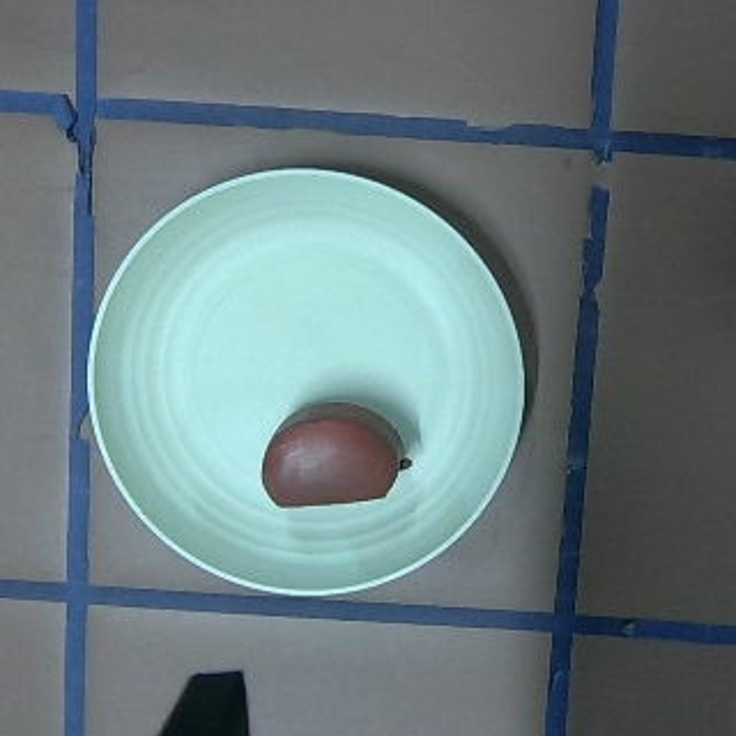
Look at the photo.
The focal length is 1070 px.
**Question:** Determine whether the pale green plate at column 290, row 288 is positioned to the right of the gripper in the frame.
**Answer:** No.

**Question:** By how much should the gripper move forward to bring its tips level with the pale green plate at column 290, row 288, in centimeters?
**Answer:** Approximately 35.2 centimeters.

